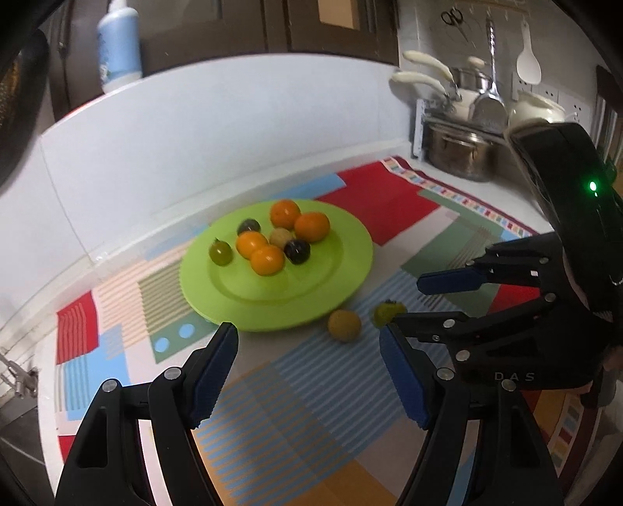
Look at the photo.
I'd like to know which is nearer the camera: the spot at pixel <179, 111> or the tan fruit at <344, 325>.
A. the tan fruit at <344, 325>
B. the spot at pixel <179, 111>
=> A.
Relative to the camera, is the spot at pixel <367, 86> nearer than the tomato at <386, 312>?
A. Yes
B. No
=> B.
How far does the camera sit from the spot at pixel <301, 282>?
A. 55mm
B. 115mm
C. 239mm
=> C.
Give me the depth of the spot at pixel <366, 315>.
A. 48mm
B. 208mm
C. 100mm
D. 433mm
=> B.
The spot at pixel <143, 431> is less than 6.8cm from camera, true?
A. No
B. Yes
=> A.
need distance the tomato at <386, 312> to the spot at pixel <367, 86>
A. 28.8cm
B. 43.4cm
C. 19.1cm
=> B.
